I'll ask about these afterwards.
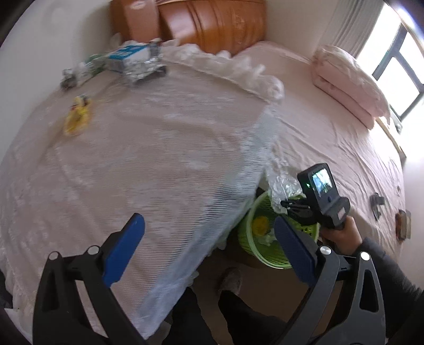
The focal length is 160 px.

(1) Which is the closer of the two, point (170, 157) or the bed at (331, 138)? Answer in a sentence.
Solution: Between point (170, 157) and the bed at (331, 138), the one that comes first in depth is point (170, 157).
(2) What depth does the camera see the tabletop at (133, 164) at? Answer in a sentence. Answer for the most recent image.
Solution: By my estimate, the tabletop at (133, 164) is 18.7 centimetres from the camera.
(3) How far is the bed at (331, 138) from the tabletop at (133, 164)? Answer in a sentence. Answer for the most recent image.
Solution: The 3D distance between the bed at (331, 138) and the tabletop at (133, 164) comes to 89.4 centimetres.
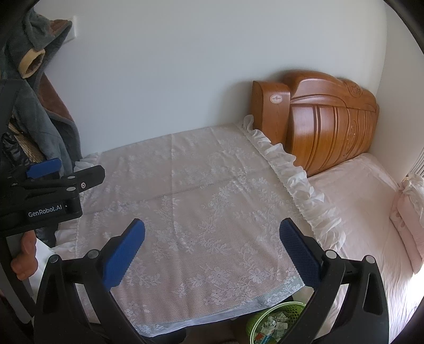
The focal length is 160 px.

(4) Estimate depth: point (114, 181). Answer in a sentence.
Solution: The camera sees point (114, 181) at a depth of 42.7 centimetres.
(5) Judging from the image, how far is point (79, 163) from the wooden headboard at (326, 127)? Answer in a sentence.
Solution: Measured point to point, point (79, 163) and the wooden headboard at (326, 127) are 108.7 centimetres apart.
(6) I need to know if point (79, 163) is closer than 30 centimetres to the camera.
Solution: No
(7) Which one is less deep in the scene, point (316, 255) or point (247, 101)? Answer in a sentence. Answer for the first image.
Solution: Out of point (316, 255) and point (247, 101), closest to the camera is point (316, 255).
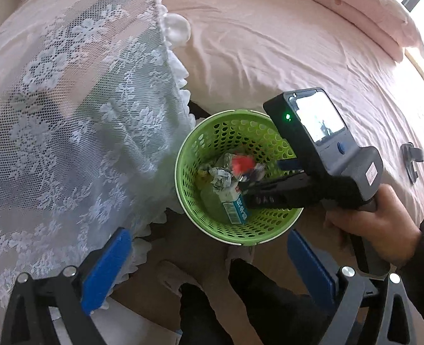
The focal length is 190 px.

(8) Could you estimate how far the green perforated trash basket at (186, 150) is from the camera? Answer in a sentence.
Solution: By my estimate, the green perforated trash basket at (186, 150) is 36.4 centimetres from the camera.
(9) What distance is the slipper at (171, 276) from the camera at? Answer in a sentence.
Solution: Seen from the camera, the slipper at (171, 276) lies at a depth of 76.1 centimetres.
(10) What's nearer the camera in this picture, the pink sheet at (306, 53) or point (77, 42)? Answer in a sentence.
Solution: Of the pink sheet at (306, 53) and point (77, 42), nearest the camera position is point (77, 42).
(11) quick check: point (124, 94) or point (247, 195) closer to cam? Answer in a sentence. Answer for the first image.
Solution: From the camera's viewpoint, the closer of point (124, 94) and point (247, 195) is point (247, 195).
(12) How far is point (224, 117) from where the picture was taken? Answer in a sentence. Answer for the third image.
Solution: The camera sees point (224, 117) at a depth of 38.1 centimetres.
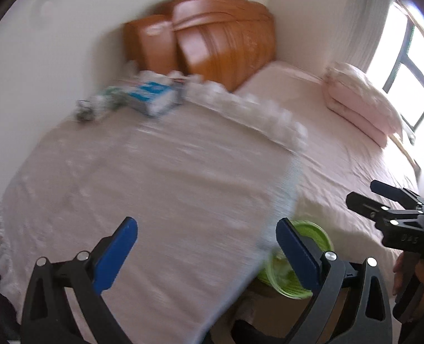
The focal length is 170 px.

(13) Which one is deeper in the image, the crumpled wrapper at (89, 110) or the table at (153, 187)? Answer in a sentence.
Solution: In terms of distance to the camera, between the table at (153, 187) and the crumpled wrapper at (89, 110) the larger belongs to the crumpled wrapper.
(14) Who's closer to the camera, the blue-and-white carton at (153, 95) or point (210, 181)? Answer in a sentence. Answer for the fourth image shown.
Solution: The blue-and-white carton at (153, 95) and point (210, 181) differ in depth, and the closer of them is point (210, 181).
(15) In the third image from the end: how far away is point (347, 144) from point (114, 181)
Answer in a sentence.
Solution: The Euclidean distance from point (114, 181) to point (347, 144) measures 126.2 centimetres.
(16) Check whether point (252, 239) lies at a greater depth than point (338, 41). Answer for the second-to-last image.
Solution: No
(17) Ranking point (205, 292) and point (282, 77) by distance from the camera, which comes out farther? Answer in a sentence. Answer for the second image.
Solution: Measured from the camera, the farther of point (205, 292) and point (282, 77) is point (282, 77).
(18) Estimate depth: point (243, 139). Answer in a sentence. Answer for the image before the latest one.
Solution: The estimated depth of point (243, 139) from the camera is 48.4 centimetres.
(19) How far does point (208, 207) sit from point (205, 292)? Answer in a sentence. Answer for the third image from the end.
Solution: From point (205, 292) to point (208, 207) it is 19.2 centimetres.
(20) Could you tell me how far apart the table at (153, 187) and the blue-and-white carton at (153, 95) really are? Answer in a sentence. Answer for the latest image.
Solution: Measured in 3D, the distance from the table at (153, 187) to the blue-and-white carton at (153, 95) is 18.3 centimetres.
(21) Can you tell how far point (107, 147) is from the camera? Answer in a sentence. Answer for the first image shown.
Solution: From where the picture was taken, point (107, 147) is about 19.6 centimetres away.
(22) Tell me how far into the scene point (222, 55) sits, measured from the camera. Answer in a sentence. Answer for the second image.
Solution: The distance between the lens and point (222, 55) is 46.0 centimetres.
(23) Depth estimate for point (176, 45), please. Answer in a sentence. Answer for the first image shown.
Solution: Relative to the camera, point (176, 45) sits at a depth of 32.8 centimetres.
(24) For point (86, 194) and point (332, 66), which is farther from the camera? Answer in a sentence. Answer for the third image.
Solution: As for point (86, 194) and point (332, 66), the farther away is point (332, 66).
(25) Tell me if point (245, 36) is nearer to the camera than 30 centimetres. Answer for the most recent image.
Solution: No
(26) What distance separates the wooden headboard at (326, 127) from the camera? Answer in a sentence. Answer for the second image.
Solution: The z-distance from the camera to the wooden headboard at (326, 127) is 63.9 centimetres.
